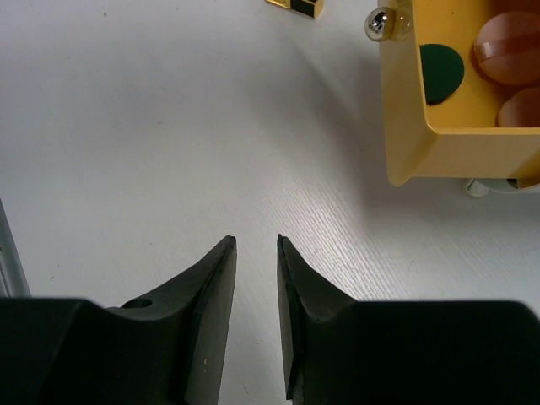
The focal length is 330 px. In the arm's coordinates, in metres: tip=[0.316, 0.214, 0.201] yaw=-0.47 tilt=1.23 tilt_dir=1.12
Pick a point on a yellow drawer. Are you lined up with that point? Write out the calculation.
Yellow drawer: pixel (450, 138)
Spot straight below the gripper: (276, 288)
Gap right in the picture ≈ 0.103 m
Gap up in the picture ≈ 0.061 m
Picture right, in the arm's axes = (cos(yaw), sin(yaw)) = (cos(-0.47), sin(-0.47)) = (0.892, -0.453)
Picture up, in the arm's axes = (-sin(yaw), cos(yaw)) = (0.453, 0.892)
Move = gap right × picture right + gap up × picture up = 0.103 × (0.892, -0.453) + 0.061 × (0.453, 0.892) = (0.120, 0.008) m
Target = tip + move = (0.316, 0.214) + (0.120, 0.008) = (0.436, 0.222) m
Length of the move = √(0.120² + 0.008²) = 0.120 m
Lined up (within 0.02 m)? 0.120 ≥ 0.02, so no
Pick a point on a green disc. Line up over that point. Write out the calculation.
Green disc: pixel (443, 67)
Spot straight below the gripper: (276, 288)
Gap right in the picture ≈ 0.136 m
Gap up in the picture ≈ 0.156 m
Picture right, in the arm's axes = (cos(yaw), sin(yaw)) = (cos(-0.47), sin(-0.47)) = (0.892, -0.453)
Picture up, in the arm's axes = (-sin(yaw), cos(yaw)) = (0.453, 0.892)
Move = gap right × picture right + gap up × picture up = 0.136 × (0.892, -0.453) + 0.156 × (0.453, 0.892) = (0.192, 0.078) m
Target = tip + move = (0.316, 0.214) + (0.192, 0.078) = (0.508, 0.292) m
Length of the move = √(0.192² + 0.078²) = 0.207 m
Lined up to begin with (within 0.02 m)? 0.207 ≥ 0.02, so no
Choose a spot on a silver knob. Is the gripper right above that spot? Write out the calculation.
Silver knob: pixel (381, 18)
Spot straight below the gripper: (276, 288)
Gap right in the picture ≈ 0.083 m
Gap up in the picture ≈ 0.172 m
Picture right, in the arm's axes = (cos(yaw), sin(yaw)) = (cos(-0.47), sin(-0.47)) = (0.892, -0.453)
Picture up, in the arm's axes = (-sin(yaw), cos(yaw)) = (0.453, 0.892)
Move = gap right × picture right + gap up × picture up = 0.083 × (0.892, -0.453) + 0.172 × (0.453, 0.892) = (0.152, 0.116) m
Target = tip + move = (0.316, 0.214) + (0.152, 0.116) = (0.468, 0.330) m
Length of the move = √(0.152² + 0.116²) = 0.191 m
Lined up (within 0.02 m)? 0.191 ≥ 0.02, so no
